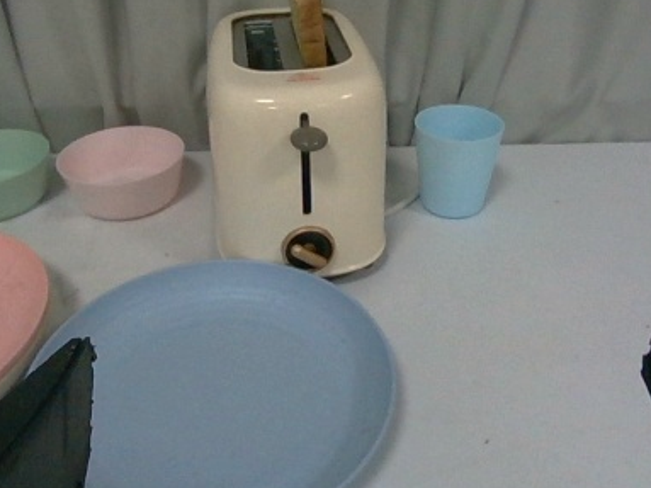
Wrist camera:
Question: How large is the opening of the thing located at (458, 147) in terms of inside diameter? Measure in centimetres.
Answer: 6.7 cm

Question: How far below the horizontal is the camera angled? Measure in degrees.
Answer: 35°

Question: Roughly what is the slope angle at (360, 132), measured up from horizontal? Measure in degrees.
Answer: 83°

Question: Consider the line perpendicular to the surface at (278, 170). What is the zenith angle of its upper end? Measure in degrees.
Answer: 88°

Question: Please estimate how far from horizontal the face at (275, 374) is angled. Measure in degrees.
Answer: 1°

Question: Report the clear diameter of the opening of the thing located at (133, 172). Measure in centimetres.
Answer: 10.5 cm

